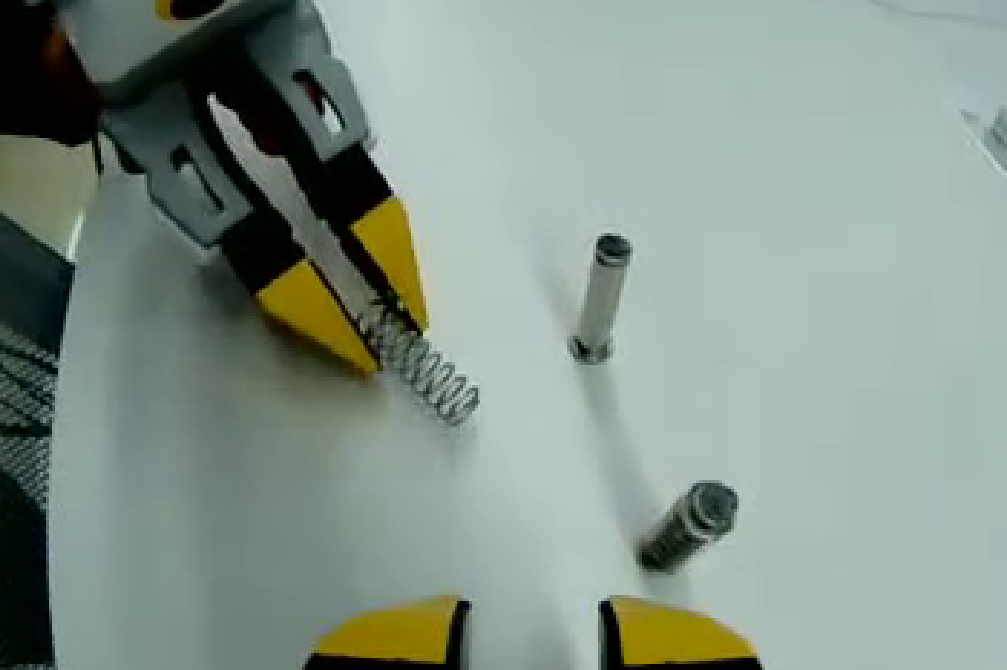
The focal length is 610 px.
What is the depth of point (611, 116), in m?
0.311
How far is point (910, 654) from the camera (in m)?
0.163
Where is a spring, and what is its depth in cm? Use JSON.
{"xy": [407, 355], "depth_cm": 20.5}
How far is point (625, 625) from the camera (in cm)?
8.9
